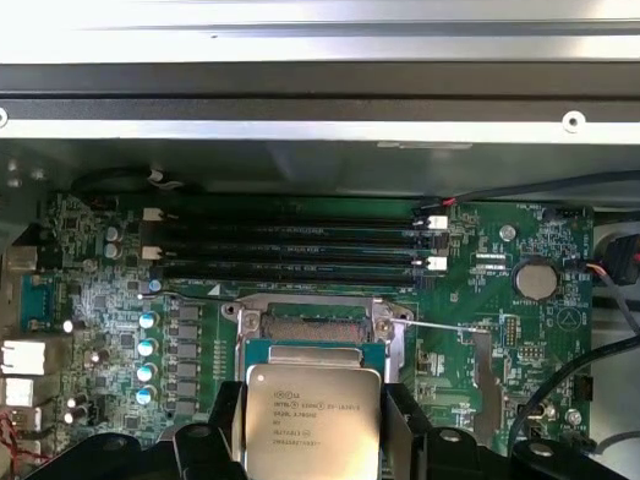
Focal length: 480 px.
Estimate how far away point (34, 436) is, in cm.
26.0
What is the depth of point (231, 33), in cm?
11.3
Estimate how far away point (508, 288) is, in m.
0.253
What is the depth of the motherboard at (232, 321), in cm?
25.9
